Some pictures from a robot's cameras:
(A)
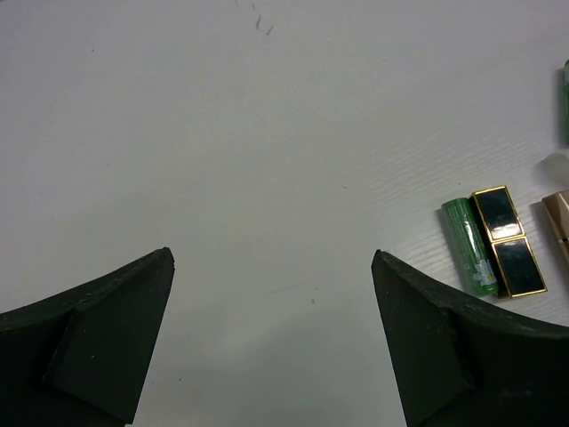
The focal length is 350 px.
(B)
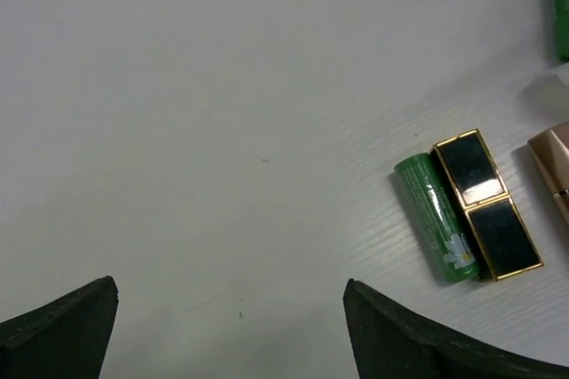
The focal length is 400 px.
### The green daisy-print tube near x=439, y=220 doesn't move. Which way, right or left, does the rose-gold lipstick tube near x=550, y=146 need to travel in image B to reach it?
Left.

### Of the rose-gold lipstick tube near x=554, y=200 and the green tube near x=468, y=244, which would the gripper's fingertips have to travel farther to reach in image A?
The rose-gold lipstick tube.

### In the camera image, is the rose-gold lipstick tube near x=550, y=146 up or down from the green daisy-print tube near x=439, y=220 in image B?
Up.

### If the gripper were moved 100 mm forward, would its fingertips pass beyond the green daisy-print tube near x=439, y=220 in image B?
Yes.

